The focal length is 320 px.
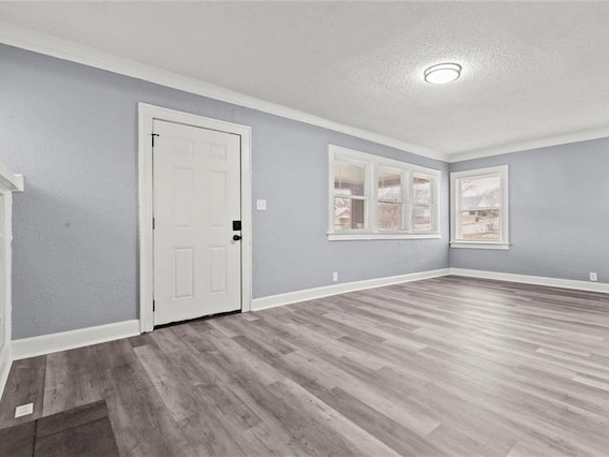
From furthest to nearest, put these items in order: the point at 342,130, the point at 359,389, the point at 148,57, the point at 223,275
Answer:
the point at 342,130
the point at 223,275
the point at 148,57
the point at 359,389

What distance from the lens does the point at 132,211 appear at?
3027 millimetres

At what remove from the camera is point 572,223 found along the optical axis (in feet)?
16.9

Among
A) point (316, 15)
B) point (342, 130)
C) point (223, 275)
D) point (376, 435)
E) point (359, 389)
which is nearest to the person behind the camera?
point (376, 435)

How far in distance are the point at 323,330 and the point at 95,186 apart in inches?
96.2

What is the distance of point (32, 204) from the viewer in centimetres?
259

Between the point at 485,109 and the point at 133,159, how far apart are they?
4276 mm

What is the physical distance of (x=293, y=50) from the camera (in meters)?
2.81

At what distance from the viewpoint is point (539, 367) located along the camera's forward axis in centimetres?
217

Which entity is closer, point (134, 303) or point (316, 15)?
point (316, 15)

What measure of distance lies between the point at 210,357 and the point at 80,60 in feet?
9.05

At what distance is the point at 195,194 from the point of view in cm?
342

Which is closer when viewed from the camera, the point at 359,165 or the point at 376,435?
the point at 376,435

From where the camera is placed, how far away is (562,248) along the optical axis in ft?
17.2

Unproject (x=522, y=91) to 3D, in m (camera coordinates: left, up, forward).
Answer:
(-2.50, 1.57, 3.57)

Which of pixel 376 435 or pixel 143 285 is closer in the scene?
pixel 376 435

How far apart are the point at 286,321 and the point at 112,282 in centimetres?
170

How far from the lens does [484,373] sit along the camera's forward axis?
209cm

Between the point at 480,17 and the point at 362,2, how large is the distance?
90 cm

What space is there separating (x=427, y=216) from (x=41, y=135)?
19.9ft

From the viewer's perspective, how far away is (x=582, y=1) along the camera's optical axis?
2128 millimetres

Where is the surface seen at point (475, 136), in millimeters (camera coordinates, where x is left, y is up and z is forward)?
(-2941, 1574, 5363)

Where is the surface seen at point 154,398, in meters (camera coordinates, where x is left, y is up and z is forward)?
(0.87, -0.99, 1.87)
